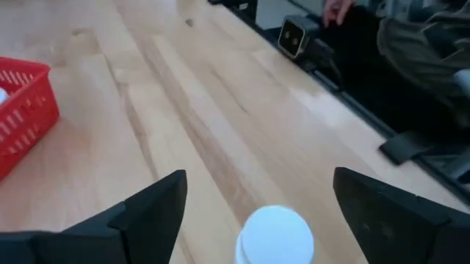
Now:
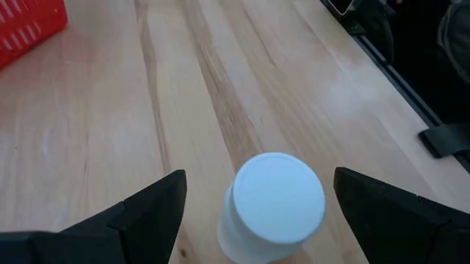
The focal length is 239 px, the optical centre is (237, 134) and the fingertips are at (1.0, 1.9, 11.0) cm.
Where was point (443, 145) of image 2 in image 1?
[400, 152]
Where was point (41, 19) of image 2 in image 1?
[39, 120]
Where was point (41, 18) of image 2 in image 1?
[39, 120]
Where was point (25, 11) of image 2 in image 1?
[26, 119]
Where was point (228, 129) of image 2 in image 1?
[222, 182]
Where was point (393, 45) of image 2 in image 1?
[341, 76]
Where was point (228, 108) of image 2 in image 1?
[218, 163]
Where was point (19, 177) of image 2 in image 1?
out of view
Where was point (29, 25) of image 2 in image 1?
[30, 128]
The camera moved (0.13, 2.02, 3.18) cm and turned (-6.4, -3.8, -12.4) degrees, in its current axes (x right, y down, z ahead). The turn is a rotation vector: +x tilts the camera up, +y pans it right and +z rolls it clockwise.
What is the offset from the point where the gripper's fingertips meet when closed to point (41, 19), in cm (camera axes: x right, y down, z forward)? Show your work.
Same point in image 1: (39, 120)
Lens distortion: small
Corrected for the turn = (39, 120) rotated by (6.4, 3.8, 12.4) degrees = (70, 55)
Parallax in y = 55 - 19 = 36 px
Pixels from centre = 55 - 134 = -79 px
Depth = (focal length * move down - pixels from centre * move ahead) / parallax = (239 * 2.02 - (-79) * 3.18) / 36 = (482.78 - (-251.22)) / 36 = 734 / 36 = 20.4 cm
Right of the camera ≈ -17.0 cm
Down from the camera ≈ -10.0 cm
From the fingertips = (right, down, depth) - fingertips = (-17.0, -10.0, 20.4) - (1.0, 1.9, 11.0) = (-18.0, -11.9, 9.4) cm
Between the fingers? no
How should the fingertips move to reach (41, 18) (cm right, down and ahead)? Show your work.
Same point in image 1: (39, 120)
Lens distortion: small
Corrected for the turn = (39, 120) rotated by (6.4, 3.8, 12.4) degrees = (70, 55)
Parallax in y = 55 - 18 = 37 px
Pixels from centre = 55 - 134 = -79 px
Depth = (focal length * move down - pixels from centre * move ahead) / parallax = (239 * 2.02 - (-79) * 3.18) / 37 = (482.78 - (-251.22)) / 37 = 734 / 37 = 19.8 cm
Right of the camera ≈ -16.5 cm
Down from the camera ≈ -9.8 cm
From the fingertips = (right, down, depth) - fingertips = (-16.5, -9.8, 19.8) - (1.0, 1.9, 11.0) = (-17.5, -11.7, 8.8) cm
Between the fingers? no
